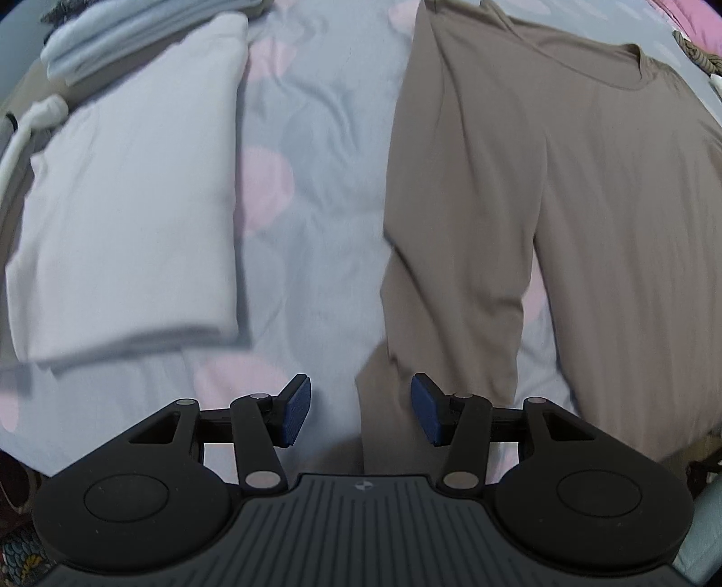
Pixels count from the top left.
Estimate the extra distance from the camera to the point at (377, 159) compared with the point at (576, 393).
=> 3.5 centimeters
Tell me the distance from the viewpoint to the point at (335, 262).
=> 20.9 centimeters
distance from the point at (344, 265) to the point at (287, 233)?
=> 4.5 centimeters
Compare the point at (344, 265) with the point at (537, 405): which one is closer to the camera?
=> The point at (537, 405)
